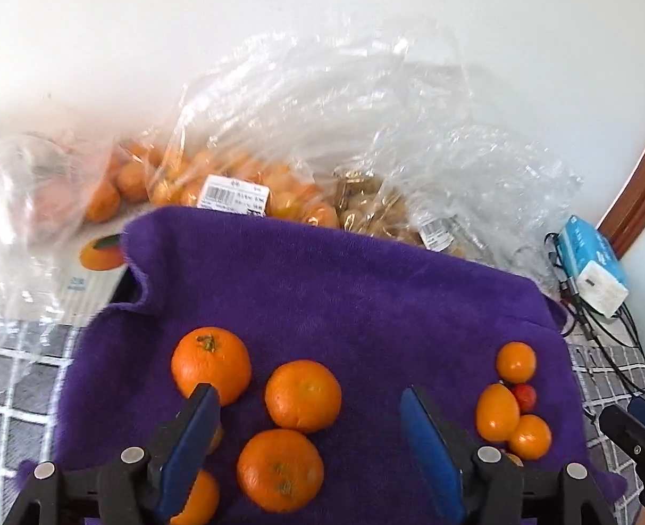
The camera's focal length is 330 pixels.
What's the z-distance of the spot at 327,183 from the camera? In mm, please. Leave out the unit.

290

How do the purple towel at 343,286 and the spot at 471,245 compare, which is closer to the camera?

purple towel at 343,286

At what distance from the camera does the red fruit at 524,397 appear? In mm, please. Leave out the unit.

188

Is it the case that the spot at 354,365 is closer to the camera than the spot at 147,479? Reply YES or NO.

NO

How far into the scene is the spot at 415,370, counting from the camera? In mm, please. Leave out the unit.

205

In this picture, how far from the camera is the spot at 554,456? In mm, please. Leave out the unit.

166

